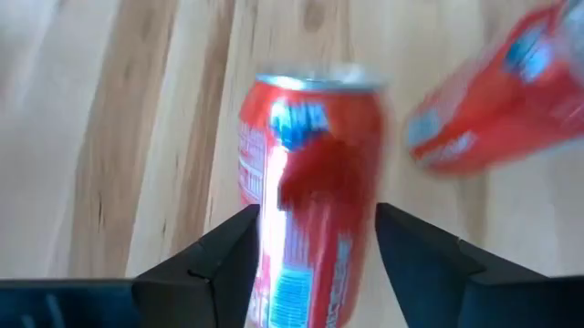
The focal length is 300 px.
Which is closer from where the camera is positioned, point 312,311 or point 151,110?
point 312,311

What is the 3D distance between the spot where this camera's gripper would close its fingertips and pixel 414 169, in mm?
140

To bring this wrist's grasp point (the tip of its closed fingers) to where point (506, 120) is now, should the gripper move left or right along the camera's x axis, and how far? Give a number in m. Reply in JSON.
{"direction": "right", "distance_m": 0.090}

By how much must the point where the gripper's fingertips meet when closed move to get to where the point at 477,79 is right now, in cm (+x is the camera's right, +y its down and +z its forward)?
(8.1, -6.2, 3.6)

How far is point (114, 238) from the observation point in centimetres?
18.7

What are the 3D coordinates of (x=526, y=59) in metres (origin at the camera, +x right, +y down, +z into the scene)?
(0.097, -0.045, 0.122)

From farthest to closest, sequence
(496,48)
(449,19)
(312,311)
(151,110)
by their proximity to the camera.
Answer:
1. (449,19)
2. (151,110)
3. (496,48)
4. (312,311)

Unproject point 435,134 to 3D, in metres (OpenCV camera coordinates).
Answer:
(0.088, -0.020, 0.182)

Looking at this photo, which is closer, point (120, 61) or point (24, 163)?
point (24, 163)

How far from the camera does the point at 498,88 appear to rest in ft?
0.440

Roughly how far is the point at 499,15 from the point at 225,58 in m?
0.253

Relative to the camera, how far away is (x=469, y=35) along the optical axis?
26.0 cm

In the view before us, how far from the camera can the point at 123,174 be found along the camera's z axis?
0.197 m

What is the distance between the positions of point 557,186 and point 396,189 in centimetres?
13.7

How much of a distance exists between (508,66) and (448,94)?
4.1 cm

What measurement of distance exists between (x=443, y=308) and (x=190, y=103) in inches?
7.86

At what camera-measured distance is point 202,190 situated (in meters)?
0.201

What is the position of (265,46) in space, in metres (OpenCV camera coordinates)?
(-0.023, -0.095, 0.233)

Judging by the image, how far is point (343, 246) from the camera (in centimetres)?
10.8

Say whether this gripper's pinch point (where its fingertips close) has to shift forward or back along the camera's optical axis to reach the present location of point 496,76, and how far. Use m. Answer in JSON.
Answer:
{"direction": "forward", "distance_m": 0.024}

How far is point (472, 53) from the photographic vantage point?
0.839 ft

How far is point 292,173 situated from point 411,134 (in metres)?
0.140

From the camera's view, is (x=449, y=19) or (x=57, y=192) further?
(x=449, y=19)

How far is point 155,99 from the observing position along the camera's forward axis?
0.695 ft

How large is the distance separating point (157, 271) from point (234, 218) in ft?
0.109

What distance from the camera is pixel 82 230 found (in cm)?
18.5

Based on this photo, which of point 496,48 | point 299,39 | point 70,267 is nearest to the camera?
point 496,48
